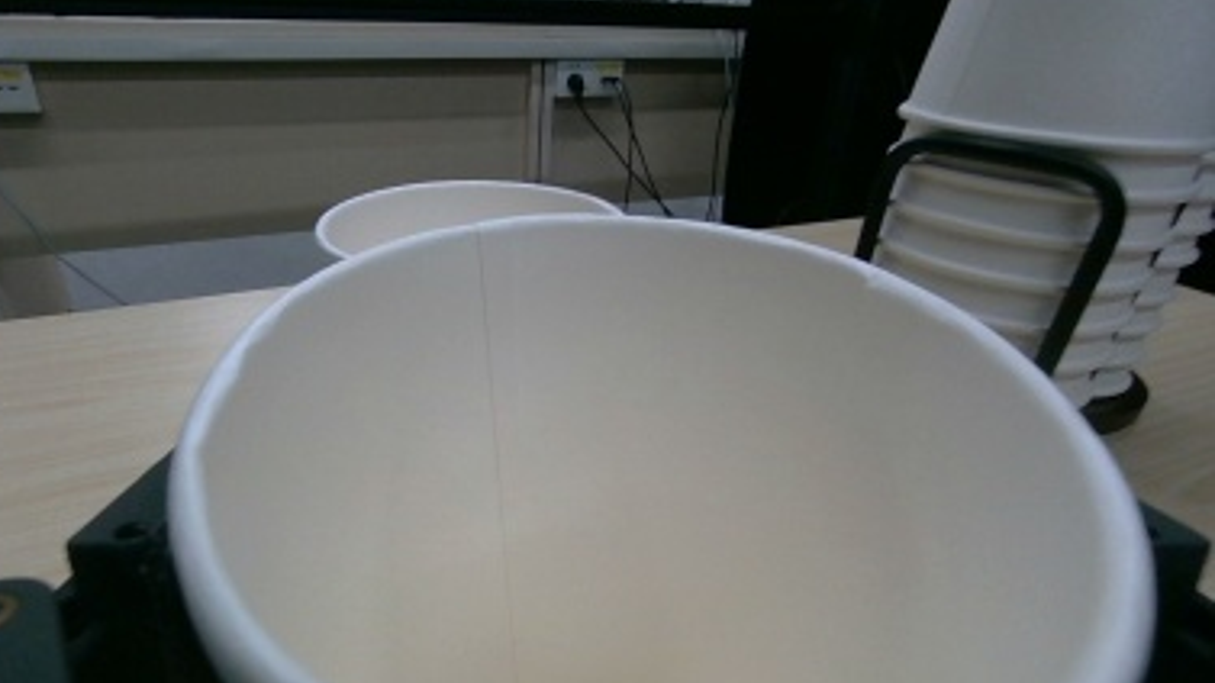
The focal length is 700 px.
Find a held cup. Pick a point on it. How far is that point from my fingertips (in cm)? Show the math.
Where the fingertips would meet: pixel (591, 424), depth ≈ 11.4 cm
Held cup: pixel (655, 475), depth ≈ 14.7 cm
Forward = object depth − fingertip depth = 14.7 − 11.4 = 3.3 cm
Right of the fingertips ≈ 1.6 cm
Down from the fingertips ≈ 1.3 cm
Straight-line distance = √(forward² + right² + down²) = √(3.3² + 1.6² + 1.3²) = 3.9 cm
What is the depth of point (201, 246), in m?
1.63
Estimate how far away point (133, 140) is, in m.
1.35
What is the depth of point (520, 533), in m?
0.15
